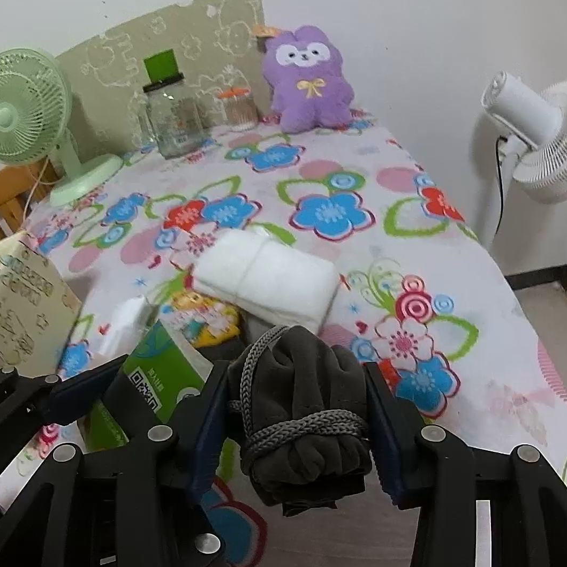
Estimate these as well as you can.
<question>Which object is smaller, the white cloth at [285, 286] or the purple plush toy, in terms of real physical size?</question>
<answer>The white cloth.</answer>
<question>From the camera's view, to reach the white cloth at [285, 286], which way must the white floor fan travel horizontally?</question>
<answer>Left.</answer>
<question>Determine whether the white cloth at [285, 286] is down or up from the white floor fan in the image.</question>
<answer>Down.</answer>
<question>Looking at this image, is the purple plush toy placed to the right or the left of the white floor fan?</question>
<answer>Left.</answer>
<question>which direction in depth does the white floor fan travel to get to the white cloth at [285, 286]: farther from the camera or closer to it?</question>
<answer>Closer.</answer>
